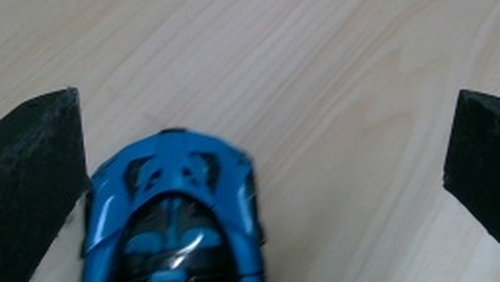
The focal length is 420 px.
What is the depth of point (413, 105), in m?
0.204
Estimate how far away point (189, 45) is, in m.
0.230
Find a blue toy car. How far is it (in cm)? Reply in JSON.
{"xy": [174, 240], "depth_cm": 14.5}
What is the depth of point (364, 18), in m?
0.234
